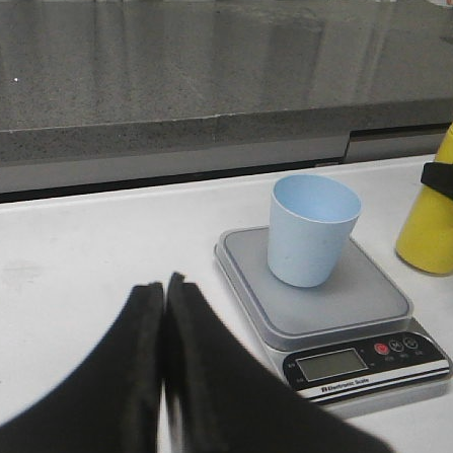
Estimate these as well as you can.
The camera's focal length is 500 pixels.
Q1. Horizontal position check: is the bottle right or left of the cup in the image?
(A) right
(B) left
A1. (A) right

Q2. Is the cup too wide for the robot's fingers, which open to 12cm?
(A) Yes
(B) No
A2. (B) No

